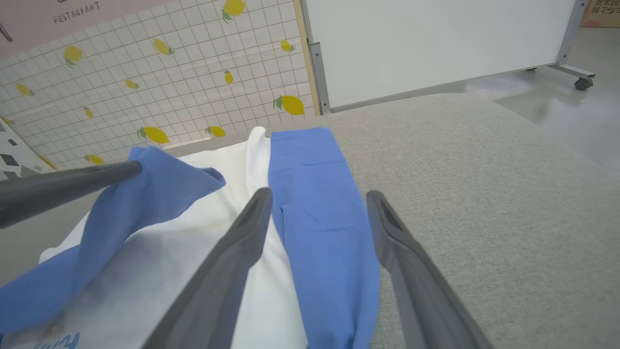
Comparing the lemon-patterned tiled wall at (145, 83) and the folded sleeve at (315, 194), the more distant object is the lemon-patterned tiled wall.
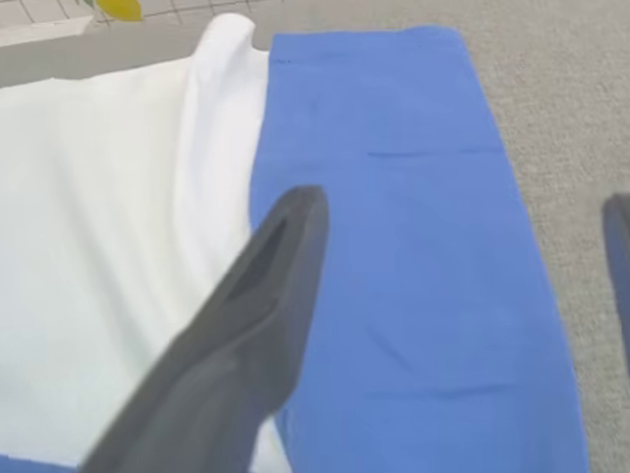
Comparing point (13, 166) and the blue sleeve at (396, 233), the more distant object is point (13, 166).
